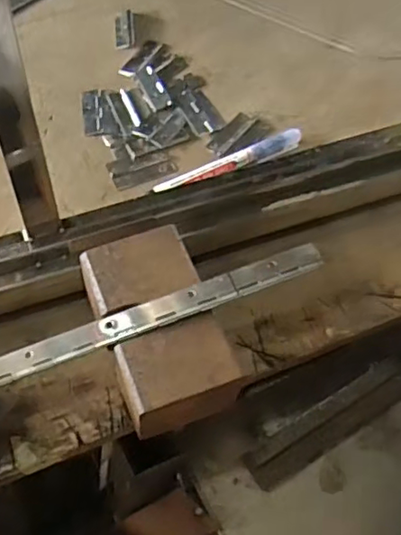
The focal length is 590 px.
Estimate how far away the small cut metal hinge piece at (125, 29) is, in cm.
56.9
